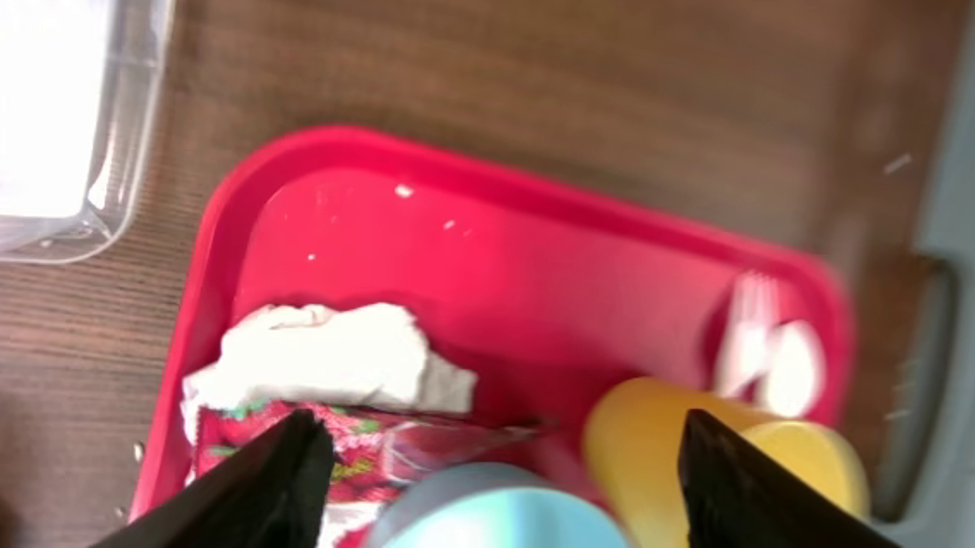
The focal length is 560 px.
How far ahead of the fingertips is the red tray at (560, 284), measured along the gripper's pointing direction?
A) 5.6 inches
B) 11.3 inches
C) 22.9 inches
-> A
gripper axis vs the yellow cup at (635, 420): inside 2 inches?
A) Yes
B) No
-> B
How much does the wrist need to advance for the fingertips to be even with the yellow cup at (635, 420)?
A) 3.7 inches
B) 0.6 inches
C) 2.0 inches
D) 1.0 inches
-> A
Where does the red tray at (560, 284) sit laterally compared with the fingertips?
A) right: 1.0 inches
B) left: 1.0 inches
-> A
